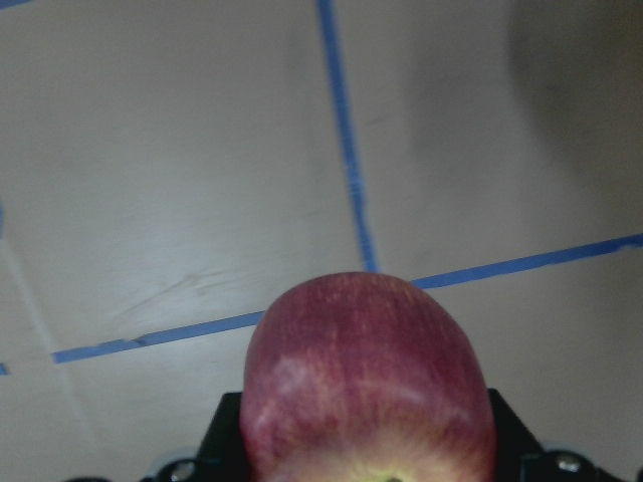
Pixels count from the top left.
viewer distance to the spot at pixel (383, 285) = 14 cm
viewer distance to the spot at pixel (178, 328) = 35 cm
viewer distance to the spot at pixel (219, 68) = 28 cm
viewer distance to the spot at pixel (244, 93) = 29 cm
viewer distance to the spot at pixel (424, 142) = 30 cm
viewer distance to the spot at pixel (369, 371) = 11 cm
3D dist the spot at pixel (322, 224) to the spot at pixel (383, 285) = 18 cm
